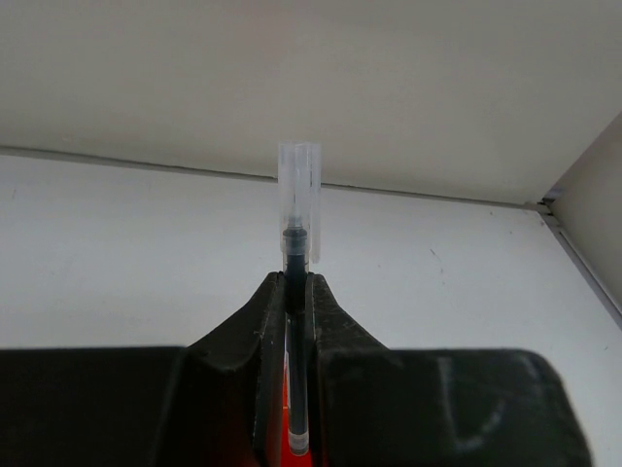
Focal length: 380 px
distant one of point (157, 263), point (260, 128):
point (260, 128)
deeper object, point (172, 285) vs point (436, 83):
point (436, 83)
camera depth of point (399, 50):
47 centimetres
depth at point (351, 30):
45 centimetres
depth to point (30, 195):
45 centimetres
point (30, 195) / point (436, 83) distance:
53 centimetres
